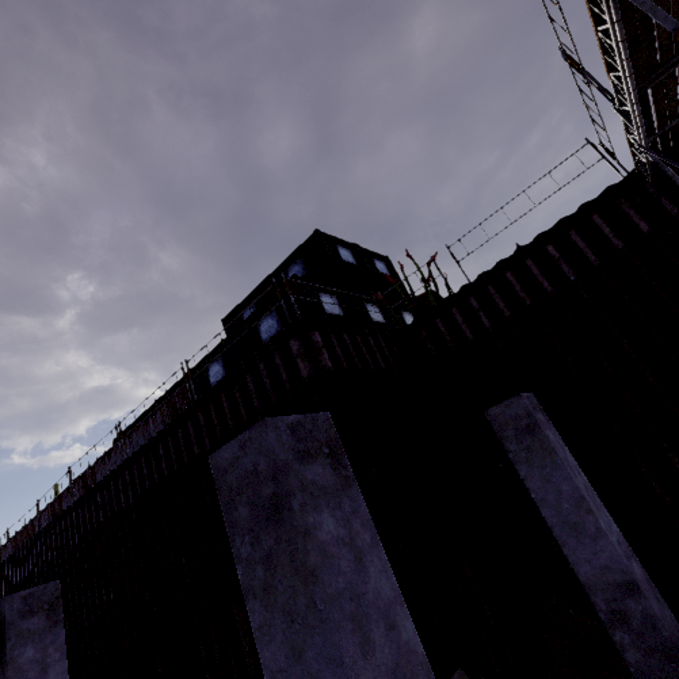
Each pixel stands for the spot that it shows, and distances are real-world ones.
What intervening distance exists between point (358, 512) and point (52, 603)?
5021mm

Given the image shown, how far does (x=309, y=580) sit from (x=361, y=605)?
323 millimetres

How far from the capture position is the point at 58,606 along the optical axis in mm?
5362

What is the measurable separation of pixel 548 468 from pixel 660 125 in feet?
21.0

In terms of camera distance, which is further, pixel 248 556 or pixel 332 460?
pixel 332 460

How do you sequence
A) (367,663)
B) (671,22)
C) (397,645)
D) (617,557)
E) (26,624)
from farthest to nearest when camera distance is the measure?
(617,557)
(26,624)
(671,22)
(397,645)
(367,663)

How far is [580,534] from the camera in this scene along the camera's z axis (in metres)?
6.04

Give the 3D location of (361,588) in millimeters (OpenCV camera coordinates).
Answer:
(99, 1325, 2438)

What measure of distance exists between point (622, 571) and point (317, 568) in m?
5.20

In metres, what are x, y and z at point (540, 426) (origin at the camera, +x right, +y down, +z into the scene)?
(2.73, 1.17, 6.37)

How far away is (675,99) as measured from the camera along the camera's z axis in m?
7.38

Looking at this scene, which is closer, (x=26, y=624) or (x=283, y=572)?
(x=283, y=572)

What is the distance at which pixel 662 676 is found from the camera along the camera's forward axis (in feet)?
18.1

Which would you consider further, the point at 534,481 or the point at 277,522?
the point at 534,481

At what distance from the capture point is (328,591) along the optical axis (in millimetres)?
2269

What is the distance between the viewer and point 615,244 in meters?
9.11

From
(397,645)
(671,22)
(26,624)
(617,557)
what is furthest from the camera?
(617,557)

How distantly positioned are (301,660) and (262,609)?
33cm

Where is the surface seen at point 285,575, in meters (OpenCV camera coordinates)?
(-0.30, 1.25, 2.38)

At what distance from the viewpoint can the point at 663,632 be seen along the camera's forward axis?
5.53 m

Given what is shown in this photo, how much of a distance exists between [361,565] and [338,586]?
0.23 meters

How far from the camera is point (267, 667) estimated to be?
7.95ft

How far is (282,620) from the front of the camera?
238 cm
